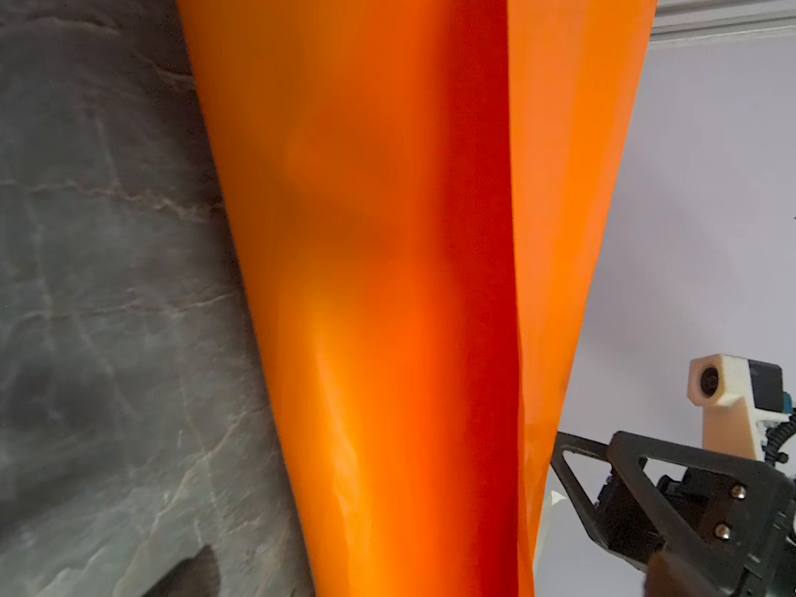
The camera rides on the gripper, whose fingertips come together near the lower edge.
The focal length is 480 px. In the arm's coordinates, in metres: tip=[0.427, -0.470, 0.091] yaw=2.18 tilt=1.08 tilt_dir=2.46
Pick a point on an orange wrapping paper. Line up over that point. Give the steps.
Orange wrapping paper: pixel (417, 45)
Going straight down, the gripper lands at: (194, 494)
Error right in the picture: about 0.031 m
Error up in the picture: about 0.102 m
Picture right, in the arm's axes = (cos(yaw), sin(yaw)) = (cos(2.18), sin(2.18)) = (-0.572, 0.820)
Picture up, in the arm's axes = (-sin(yaw), cos(yaw)) = (-0.820, -0.572)
Move = error right * picture right + error up * picture up = 0.031 * (-0.572, 0.820) + 0.102 * (-0.820, -0.572) = (-0.101, -0.033) m
New position = tip + move = (0.427, -0.470) + (-0.101, -0.033) = (0.326, -0.503) m
Length of the move = sqrt((-0.101)^2 + (-0.033)^2) = 0.106 m
Lined up before the move (within 0.02 m)? 0.106 >= 0.02, so no
